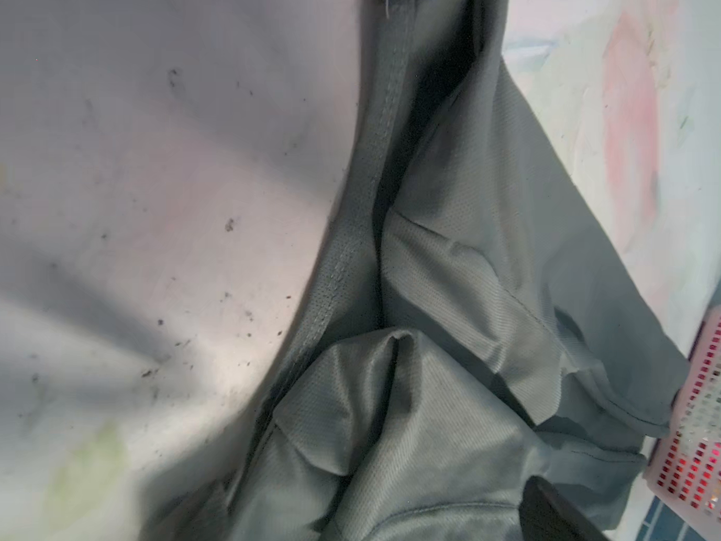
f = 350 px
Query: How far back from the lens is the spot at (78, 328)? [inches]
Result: Around 3.7 inches.
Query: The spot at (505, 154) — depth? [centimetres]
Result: Estimated at 16.2 centimetres.
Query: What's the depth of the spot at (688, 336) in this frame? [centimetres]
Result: Roughly 48.4 centimetres from the viewpoint.
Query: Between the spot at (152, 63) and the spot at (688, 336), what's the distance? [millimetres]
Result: About 667 millimetres apart.
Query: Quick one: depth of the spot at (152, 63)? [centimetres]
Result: 9.3 centimetres from the camera.
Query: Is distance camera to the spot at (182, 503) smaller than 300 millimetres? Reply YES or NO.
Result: YES
